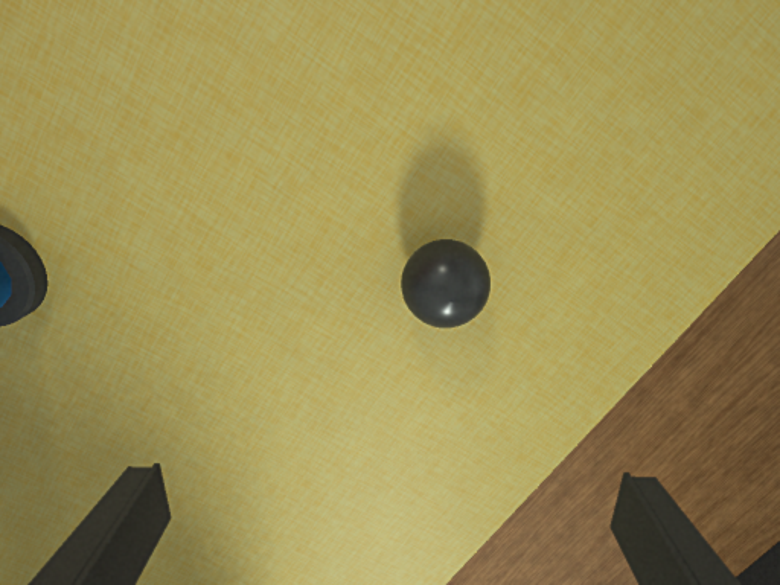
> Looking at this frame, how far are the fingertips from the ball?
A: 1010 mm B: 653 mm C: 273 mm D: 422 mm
C
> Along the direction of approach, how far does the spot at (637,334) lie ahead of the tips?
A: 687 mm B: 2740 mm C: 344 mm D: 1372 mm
C
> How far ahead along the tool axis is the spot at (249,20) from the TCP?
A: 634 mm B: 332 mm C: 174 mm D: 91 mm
B
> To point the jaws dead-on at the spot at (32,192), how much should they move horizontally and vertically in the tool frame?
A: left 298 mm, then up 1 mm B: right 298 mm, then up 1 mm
A
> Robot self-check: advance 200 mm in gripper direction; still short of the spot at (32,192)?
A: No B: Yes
B
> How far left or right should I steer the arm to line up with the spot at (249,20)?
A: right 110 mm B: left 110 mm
B
